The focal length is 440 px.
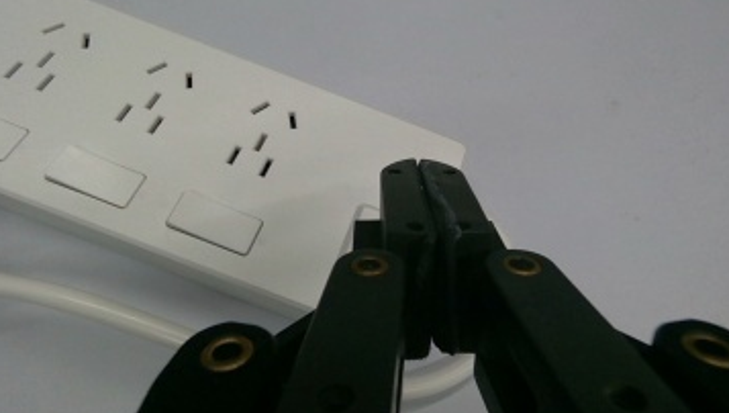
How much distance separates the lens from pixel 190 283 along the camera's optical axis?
17.2 cm

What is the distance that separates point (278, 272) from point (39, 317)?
0.283 ft

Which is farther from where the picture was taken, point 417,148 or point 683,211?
point 683,211

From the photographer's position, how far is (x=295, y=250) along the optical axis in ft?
0.514

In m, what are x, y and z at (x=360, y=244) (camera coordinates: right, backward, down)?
(-0.001, -0.087, 0.007)

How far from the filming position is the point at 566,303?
6.5 centimetres

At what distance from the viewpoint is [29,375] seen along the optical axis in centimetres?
15.4

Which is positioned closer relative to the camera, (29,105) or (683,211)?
(29,105)

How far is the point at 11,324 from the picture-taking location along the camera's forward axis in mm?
159

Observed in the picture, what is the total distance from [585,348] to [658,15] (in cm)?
30.8

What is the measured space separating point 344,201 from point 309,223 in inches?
0.61

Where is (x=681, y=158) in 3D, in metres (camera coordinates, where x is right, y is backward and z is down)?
(0.171, -0.228, -0.026)

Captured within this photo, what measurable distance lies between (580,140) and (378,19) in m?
0.126

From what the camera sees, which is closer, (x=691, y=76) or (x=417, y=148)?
(x=417, y=148)

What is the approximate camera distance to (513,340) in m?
0.065

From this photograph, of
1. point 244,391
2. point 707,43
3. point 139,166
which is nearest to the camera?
point 244,391

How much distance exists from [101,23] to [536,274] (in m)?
0.198

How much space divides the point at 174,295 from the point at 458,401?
113 millimetres

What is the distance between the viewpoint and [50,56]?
6.93 inches

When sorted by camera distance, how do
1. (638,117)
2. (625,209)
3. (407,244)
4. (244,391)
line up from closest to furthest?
(244,391) → (407,244) → (625,209) → (638,117)

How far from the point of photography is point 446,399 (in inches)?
6.52

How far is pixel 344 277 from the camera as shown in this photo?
72 millimetres

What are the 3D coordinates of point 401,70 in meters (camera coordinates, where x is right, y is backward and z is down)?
(0.019, -0.227, -0.070)
